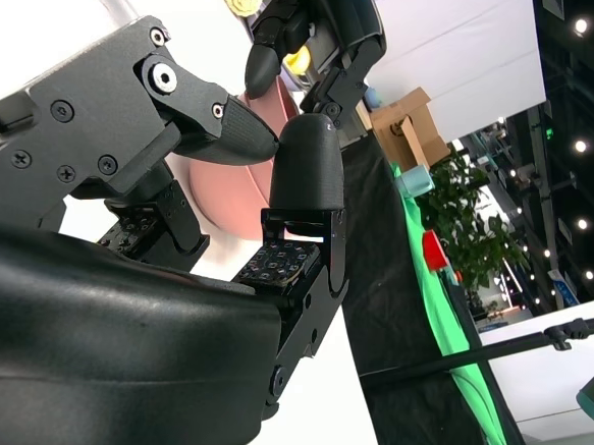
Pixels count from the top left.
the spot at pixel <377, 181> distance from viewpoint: 1.06m
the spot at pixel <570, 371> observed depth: 1.64m
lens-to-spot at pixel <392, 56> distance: 1.98m
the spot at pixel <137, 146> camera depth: 0.09m
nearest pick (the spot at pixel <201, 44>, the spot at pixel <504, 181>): The spot at pixel <201, 44>
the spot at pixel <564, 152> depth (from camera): 4.12m
